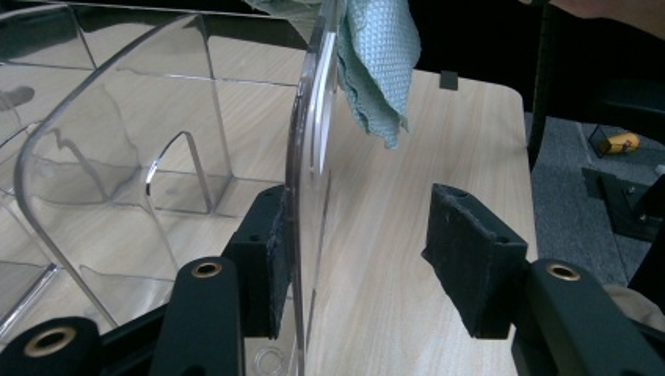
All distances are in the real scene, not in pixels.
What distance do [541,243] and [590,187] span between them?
39.3cm

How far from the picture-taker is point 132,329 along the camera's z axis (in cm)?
6.1

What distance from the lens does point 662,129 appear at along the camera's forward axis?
322mm

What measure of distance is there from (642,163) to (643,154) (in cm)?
7.9

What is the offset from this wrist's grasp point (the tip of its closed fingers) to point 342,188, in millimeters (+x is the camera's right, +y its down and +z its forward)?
(-1, -6, 155)

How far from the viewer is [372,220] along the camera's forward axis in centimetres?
24.4

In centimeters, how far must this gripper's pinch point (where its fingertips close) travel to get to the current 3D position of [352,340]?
10.2

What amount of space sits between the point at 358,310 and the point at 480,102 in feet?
0.940

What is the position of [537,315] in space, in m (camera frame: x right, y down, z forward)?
(0.038, 0.024, 0.062)

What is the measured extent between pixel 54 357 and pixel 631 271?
131.9 centimetres

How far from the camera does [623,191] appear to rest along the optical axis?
120.4cm

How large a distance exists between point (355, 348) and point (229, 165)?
173mm

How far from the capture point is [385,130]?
0.174 m

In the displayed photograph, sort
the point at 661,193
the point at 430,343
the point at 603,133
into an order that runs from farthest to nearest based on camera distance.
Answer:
the point at 603,133, the point at 661,193, the point at 430,343

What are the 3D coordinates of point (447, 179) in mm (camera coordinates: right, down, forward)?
(96, -7, 279)

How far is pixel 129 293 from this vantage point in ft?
0.641

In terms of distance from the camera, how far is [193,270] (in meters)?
0.066

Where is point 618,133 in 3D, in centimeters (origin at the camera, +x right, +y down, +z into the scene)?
(117.0, -21.7, 136.8)

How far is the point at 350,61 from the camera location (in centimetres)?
15.6

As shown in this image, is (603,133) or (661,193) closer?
(661,193)

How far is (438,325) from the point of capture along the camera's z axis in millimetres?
189

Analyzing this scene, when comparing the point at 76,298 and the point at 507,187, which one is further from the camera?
the point at 507,187

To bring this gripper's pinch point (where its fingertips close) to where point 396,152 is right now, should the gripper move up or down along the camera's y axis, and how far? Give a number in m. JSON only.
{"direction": "up", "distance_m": 0.037}

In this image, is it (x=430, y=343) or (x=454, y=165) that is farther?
(x=454, y=165)

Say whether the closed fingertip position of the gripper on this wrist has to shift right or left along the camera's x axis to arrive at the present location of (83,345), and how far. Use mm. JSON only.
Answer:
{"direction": "left", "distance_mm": 47}

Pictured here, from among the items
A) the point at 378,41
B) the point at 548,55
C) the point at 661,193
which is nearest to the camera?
the point at 378,41

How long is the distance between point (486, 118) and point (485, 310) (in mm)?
319
